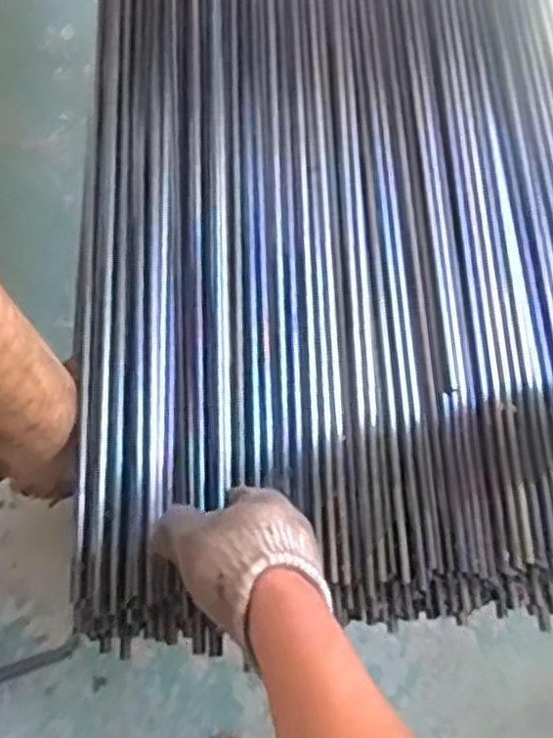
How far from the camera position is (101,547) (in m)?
0.66

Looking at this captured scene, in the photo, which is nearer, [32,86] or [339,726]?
[339,726]

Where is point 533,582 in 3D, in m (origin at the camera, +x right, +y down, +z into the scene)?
(0.221, 0.176, 0.691)

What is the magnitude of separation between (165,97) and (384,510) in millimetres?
449

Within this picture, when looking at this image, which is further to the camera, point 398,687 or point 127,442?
point 398,687

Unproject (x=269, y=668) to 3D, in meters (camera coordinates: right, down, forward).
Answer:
(-0.002, 0.159, 0.463)

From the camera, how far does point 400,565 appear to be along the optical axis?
66.3 cm

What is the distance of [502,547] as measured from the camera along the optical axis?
663 millimetres

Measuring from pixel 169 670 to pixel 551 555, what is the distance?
2.653 feet

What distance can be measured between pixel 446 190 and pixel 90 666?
0.95m

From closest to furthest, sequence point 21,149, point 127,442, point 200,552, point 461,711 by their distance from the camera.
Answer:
point 200,552, point 127,442, point 461,711, point 21,149

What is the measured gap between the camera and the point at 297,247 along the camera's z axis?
744 mm

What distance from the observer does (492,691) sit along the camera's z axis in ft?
4.21

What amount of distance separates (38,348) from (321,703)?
0.953ft

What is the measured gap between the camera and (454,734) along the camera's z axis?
128.3 cm

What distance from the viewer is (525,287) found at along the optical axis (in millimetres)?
737

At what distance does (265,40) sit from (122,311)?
0.33 metres

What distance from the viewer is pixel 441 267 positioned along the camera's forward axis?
0.74 meters

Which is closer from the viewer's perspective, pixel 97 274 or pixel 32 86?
pixel 97 274

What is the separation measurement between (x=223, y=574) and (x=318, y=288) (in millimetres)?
313

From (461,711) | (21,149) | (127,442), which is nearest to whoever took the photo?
(127,442)

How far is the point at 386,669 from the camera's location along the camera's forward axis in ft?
4.33

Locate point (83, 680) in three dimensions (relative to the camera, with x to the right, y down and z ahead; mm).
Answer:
(-290, 461, 1314)
